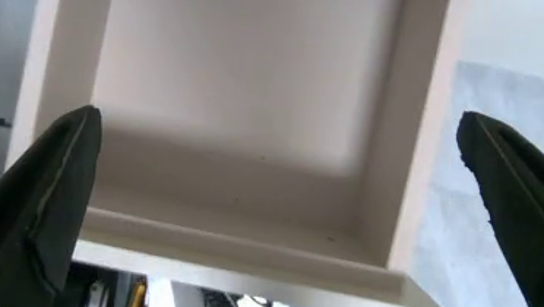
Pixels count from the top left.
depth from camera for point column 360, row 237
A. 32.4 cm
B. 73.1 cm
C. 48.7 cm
C.
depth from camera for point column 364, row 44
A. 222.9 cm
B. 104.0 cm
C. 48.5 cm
C.
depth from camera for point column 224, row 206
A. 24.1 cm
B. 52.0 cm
B.
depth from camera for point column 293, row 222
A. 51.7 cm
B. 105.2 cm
A.
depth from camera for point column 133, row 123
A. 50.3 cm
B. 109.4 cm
A.
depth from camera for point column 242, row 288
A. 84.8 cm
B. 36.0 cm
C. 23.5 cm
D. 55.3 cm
B.
